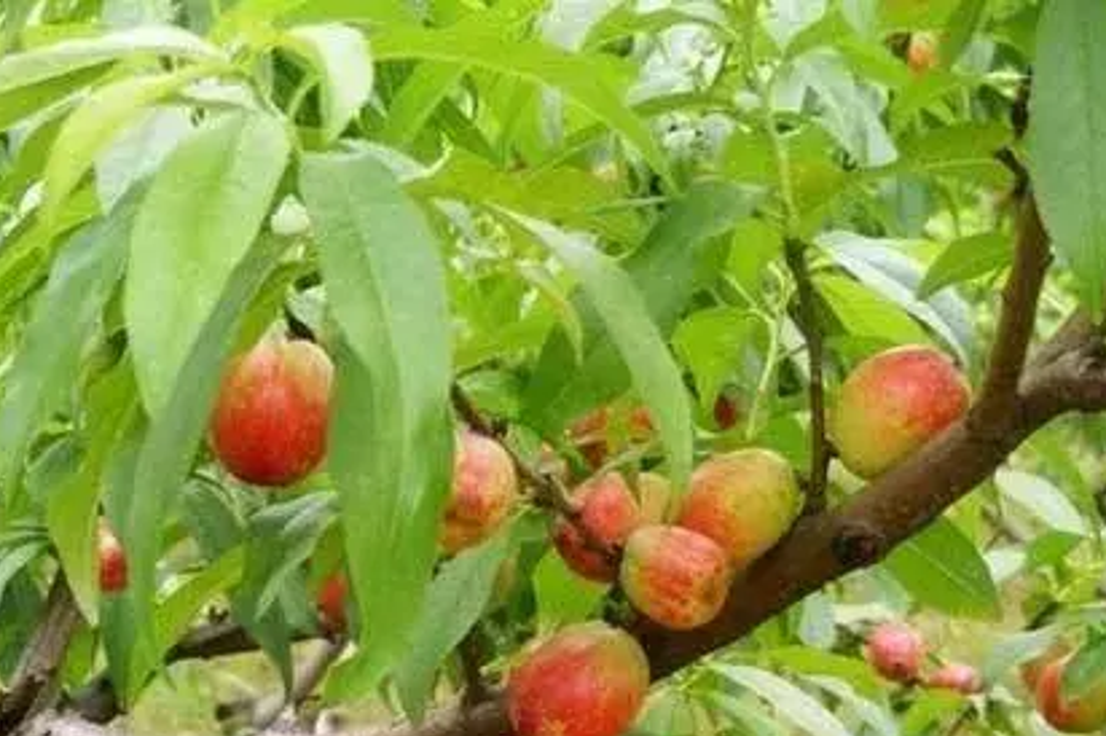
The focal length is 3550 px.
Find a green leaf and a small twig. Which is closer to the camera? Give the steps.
Green leaf: pixel (385, 396), depth ≈ 83.9 cm
Small twig: pixel (814, 372), depth ≈ 105.6 cm
Comparison: 83.9 < 105.6
Closer: green leaf
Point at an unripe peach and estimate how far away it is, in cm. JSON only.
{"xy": [578, 691], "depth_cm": 108.8}
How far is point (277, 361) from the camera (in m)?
0.979
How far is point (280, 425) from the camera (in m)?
0.978
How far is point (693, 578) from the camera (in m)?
1.045
